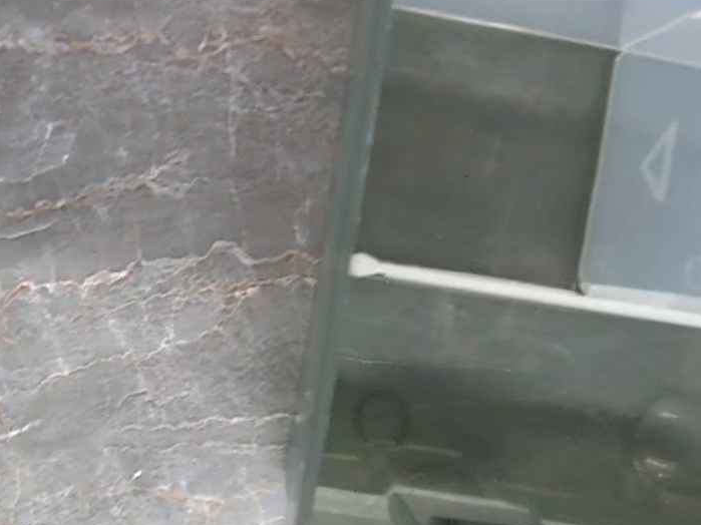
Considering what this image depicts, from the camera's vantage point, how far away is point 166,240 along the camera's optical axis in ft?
0.581

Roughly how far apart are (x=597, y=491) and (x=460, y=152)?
0.318 ft

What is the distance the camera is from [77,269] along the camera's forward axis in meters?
0.172

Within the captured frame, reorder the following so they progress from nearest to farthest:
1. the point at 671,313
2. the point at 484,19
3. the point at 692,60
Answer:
the point at 671,313 < the point at 692,60 < the point at 484,19

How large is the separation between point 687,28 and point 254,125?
3.97 inches

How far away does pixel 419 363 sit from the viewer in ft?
0.623

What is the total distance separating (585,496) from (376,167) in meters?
0.104

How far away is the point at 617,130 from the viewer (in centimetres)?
19.0

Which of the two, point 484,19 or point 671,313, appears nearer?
point 671,313

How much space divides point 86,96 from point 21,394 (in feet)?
0.255

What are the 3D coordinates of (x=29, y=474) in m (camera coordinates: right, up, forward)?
(-0.089, -0.055, 0.171)

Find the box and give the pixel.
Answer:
[334,375]

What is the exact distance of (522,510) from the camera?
196 mm

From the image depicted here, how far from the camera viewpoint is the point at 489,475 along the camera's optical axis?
0.195 meters

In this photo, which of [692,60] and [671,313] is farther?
[692,60]

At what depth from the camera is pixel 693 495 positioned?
207mm

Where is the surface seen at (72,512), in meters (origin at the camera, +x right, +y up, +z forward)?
(-0.077, -0.065, 0.173)

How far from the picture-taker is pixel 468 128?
19.1 cm
